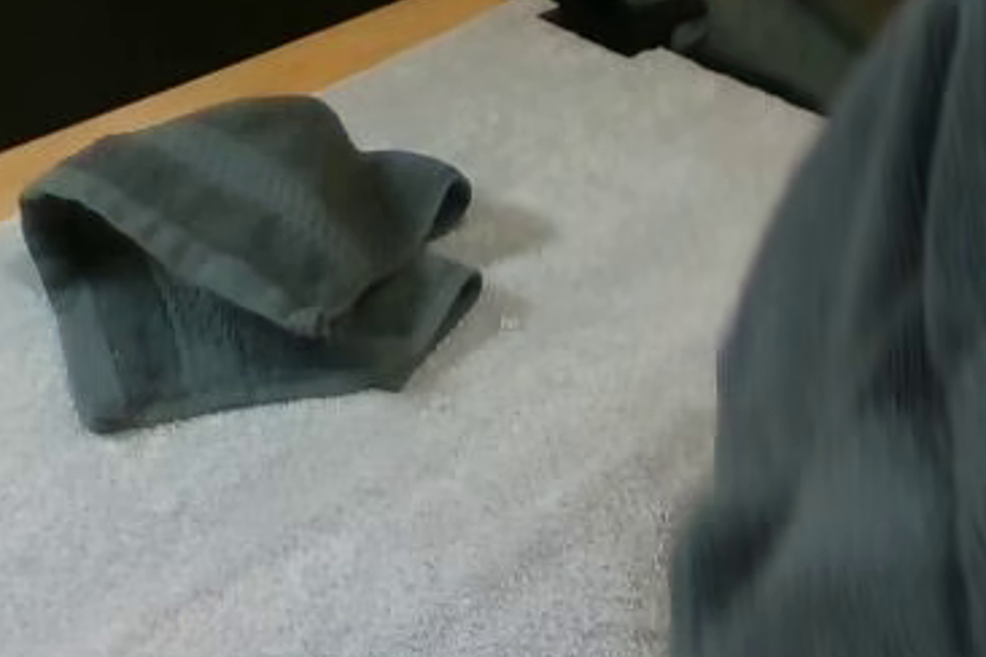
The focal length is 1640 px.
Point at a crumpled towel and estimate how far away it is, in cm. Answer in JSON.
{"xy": [251, 254], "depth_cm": 59.5}
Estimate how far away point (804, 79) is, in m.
1.163
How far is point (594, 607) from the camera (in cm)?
51.8
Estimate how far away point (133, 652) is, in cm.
50.3
